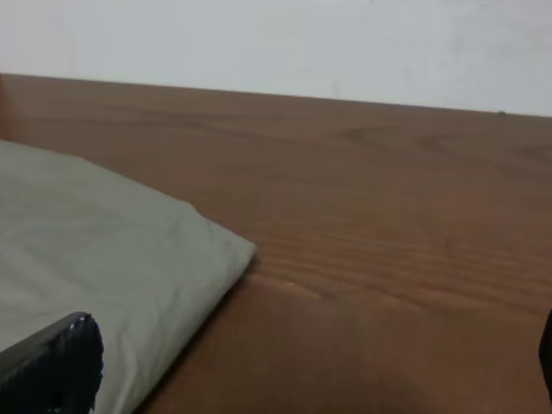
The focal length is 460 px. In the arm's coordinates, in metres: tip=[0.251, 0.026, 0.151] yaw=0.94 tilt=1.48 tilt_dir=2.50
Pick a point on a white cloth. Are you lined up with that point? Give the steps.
White cloth: at (10, 238)
Going straight down, the gripper lands: below the picture
Gap right in the picture ≈ -0.176 m
Gap up in the picture ≈ 0.150 m
Picture right, in the arm's axes = (cos(yaw), sin(yaw)) = (cos(0.94), sin(0.94)) = (0.590, 0.808)
Picture up, in the arm's axes = (-sin(yaw), cos(yaw)) = (-0.808, 0.590)
Move = gap right × picture right + gap up × picture up = -0.176 × (0.590, 0.808) + 0.150 × (-0.808, 0.590) = (-0.225, -0.054) m
New position = tip + move = (0.251, 0.026) + (-0.225, -0.054) = (0.026, -0.028) m
Length of the move = √((-0.225)² + (-0.054)²) = 0.231 m
Lined up (within 0.02 m)? 0.231 ≥ 0.02, so no
